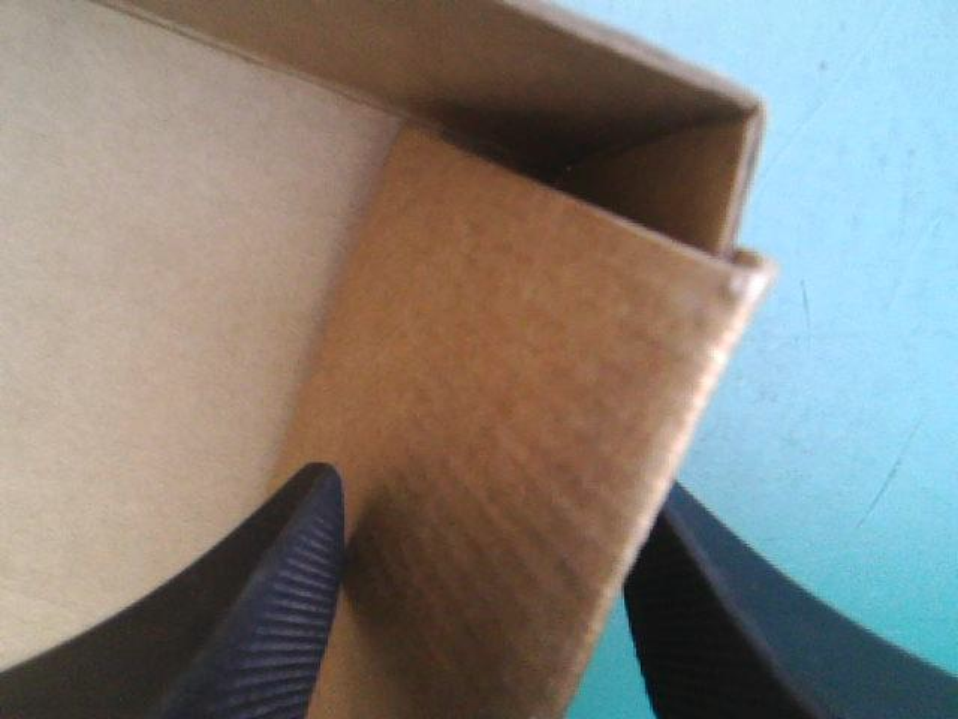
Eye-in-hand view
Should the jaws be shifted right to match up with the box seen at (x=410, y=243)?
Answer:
no
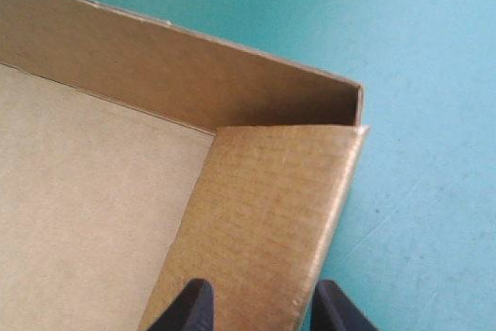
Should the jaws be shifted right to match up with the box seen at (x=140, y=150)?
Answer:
no
